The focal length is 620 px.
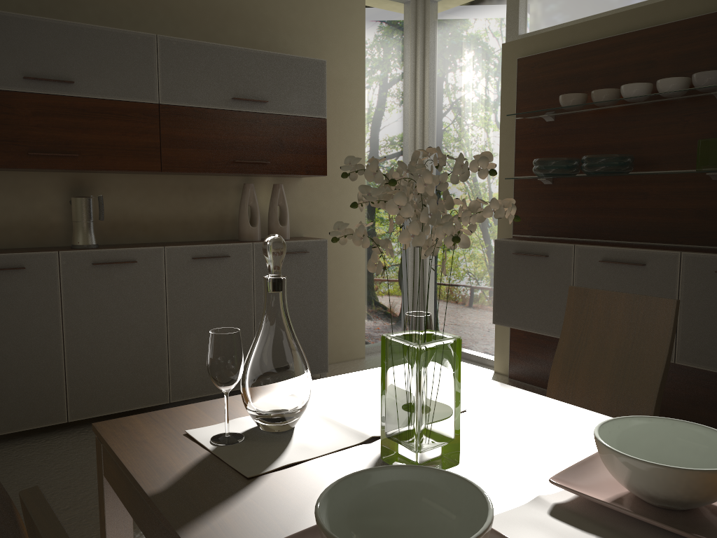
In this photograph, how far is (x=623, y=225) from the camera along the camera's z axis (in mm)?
3700

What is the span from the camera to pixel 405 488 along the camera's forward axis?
919 millimetres

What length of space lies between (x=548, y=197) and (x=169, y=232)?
252cm

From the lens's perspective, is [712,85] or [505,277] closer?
[712,85]

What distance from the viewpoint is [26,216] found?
11.8 feet

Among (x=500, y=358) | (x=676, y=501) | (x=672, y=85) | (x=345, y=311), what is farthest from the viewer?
(x=345, y=311)

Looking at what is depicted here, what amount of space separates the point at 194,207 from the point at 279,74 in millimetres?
1036

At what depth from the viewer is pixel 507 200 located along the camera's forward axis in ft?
3.78

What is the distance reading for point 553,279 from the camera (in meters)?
3.72

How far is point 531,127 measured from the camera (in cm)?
421

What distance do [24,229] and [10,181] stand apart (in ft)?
0.92

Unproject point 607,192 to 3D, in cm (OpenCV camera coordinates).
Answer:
(151, -46, 377)

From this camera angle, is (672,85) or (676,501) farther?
(672,85)

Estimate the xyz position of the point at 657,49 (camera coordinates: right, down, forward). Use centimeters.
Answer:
(167, -122, 346)

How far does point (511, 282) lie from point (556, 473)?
291 cm

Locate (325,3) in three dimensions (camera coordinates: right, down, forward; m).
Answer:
(-0.24, -1.96, 4.59)

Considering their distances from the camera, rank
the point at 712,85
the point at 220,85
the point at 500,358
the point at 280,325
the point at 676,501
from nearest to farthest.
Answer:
the point at 676,501
the point at 280,325
the point at 712,85
the point at 220,85
the point at 500,358

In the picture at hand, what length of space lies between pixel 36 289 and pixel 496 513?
3.06m

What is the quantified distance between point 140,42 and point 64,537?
352cm

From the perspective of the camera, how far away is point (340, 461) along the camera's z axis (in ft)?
3.95

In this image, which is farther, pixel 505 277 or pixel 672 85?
pixel 505 277

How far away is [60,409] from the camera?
11.4 ft

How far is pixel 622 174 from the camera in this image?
341 centimetres
